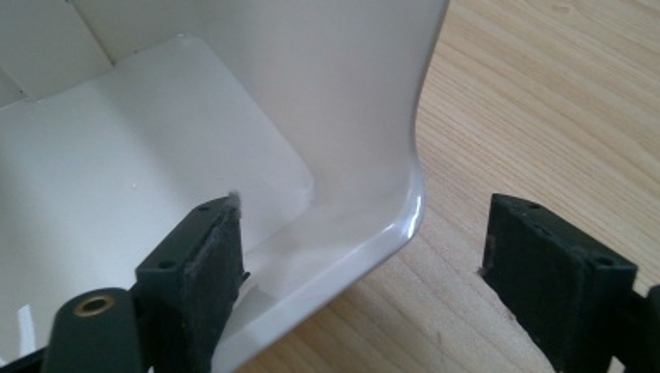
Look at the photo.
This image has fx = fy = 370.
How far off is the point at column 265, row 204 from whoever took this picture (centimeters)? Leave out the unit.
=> 15.3
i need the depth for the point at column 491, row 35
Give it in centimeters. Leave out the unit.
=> 20.5
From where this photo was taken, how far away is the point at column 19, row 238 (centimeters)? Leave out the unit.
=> 14.4
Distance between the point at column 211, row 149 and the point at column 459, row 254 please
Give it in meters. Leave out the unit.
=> 0.114
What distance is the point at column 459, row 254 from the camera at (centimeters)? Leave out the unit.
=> 14.7
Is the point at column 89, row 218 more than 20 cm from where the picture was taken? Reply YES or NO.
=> NO
